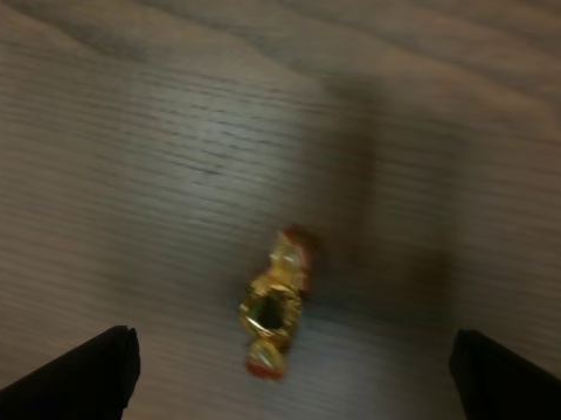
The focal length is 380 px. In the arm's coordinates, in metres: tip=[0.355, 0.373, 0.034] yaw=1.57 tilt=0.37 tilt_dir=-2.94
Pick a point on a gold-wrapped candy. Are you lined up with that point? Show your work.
Gold-wrapped candy: at (276, 300)
Going straight down, the gripper lands at: (309, 287)
Error right in the image ≈ -0.011 m
Error up in the image ≈ -0.003 m
Image right, in the arm's axes = (cos(yaw), sin(yaw)) = (cos(1.57), sin(1.57)) = (0.001, 1.000)
Image up, in the arm's axes = (-sin(yaw), cos(yaw)) = (-1.000, 0.001)
Move = error right × image right + error up × image up = -0.011 × (0.001, 1.000) + (-0.003) × (-1.000, 0.001) = (0.003, -0.011) m
New position = tip + move = (0.355, 0.373) + (0.003, -0.011) = (0.358, 0.362) m
Length of the move = √(0.003² + (-0.011)²) = 0.011 m
Lined up (within 0.02 m)? 0.011 < 0.02, so yes
